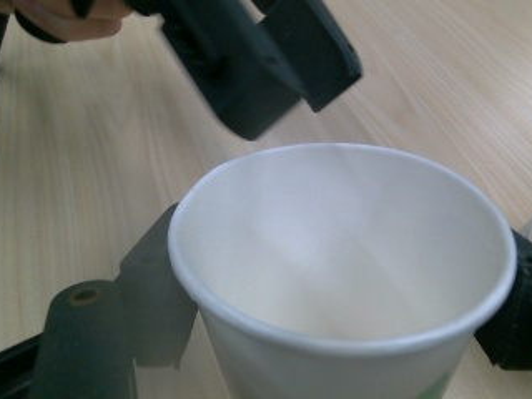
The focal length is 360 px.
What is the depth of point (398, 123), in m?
0.245
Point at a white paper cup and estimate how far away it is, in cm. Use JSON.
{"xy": [341, 246], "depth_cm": 9.5}
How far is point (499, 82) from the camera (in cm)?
28.2
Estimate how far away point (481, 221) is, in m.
0.077
